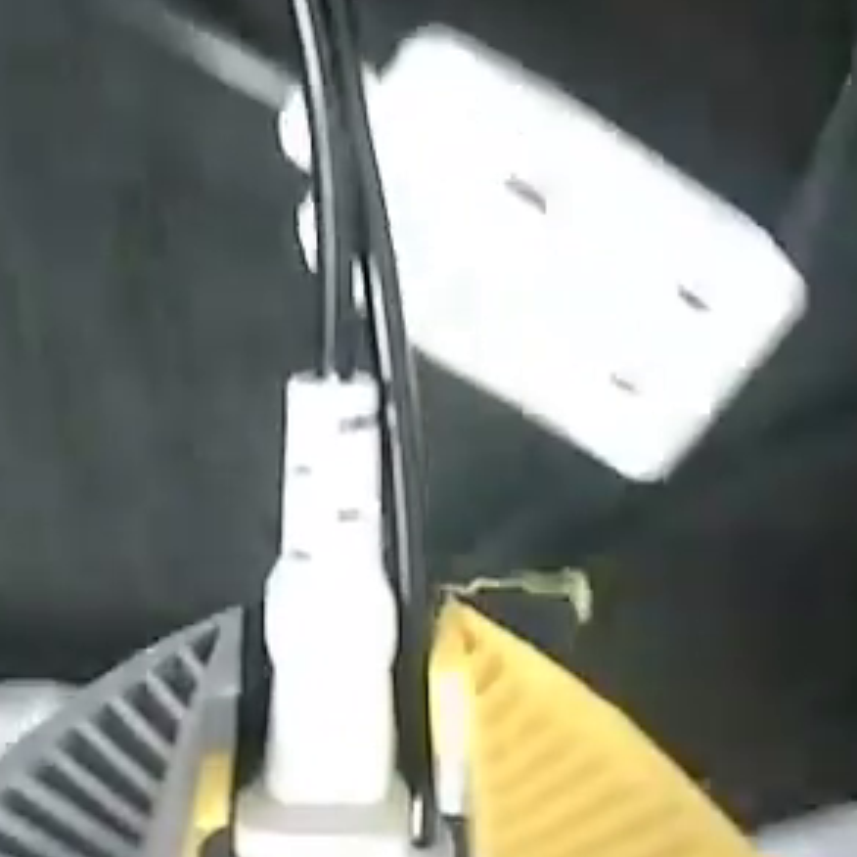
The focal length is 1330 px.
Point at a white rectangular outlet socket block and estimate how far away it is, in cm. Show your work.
Position in the image: (573, 294)
Endpoints: (463, 378), (626, 134)
Apparent size = √((626 - 463)² + (378 - 134)²) = 293 px
True size ≈ 3.3 cm
Distance = focal length · true size / apparent size = 1330 · 3.3 / 293 = 15.0 cm
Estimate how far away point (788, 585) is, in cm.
18.9
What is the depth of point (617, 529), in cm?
18.5
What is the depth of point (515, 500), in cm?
18.3
